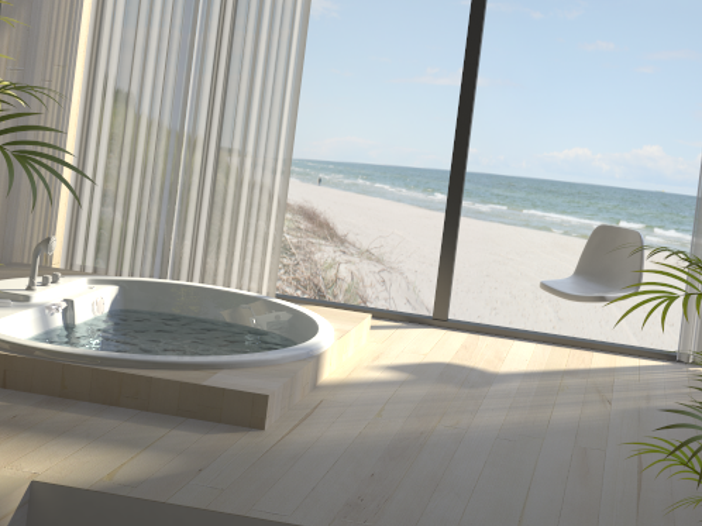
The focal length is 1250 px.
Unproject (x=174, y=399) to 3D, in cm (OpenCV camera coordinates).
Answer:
(-61, 47, 460)

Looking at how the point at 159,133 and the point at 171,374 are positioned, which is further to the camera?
the point at 159,133

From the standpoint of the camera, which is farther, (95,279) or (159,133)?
(159,133)

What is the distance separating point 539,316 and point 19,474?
13375 millimetres

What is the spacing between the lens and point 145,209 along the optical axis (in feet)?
22.3

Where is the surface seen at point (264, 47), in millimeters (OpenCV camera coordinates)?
(-457, -1126, 6536)

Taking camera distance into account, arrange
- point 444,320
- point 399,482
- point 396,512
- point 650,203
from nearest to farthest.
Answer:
point 396,512 < point 399,482 < point 444,320 < point 650,203

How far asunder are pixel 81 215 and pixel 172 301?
0.98 meters

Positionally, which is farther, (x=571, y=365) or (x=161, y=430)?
(x=571, y=365)

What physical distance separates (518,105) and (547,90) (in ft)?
1.44

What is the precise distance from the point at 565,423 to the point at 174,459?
1.63 meters

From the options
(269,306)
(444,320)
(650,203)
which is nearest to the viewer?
(269,306)

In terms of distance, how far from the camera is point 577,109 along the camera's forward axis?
16339 mm

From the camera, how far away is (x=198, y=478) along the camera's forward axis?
400 centimetres

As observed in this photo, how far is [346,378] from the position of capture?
5.36m

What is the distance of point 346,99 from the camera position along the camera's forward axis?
1647 cm

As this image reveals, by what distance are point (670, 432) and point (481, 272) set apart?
1185cm

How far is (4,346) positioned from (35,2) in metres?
2.12

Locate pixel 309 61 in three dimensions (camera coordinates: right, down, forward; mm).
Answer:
(-554, -2629, 16311)

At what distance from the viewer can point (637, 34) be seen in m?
16.0

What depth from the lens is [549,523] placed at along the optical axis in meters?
3.87

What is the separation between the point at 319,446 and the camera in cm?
442

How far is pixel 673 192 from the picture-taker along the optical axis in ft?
53.0
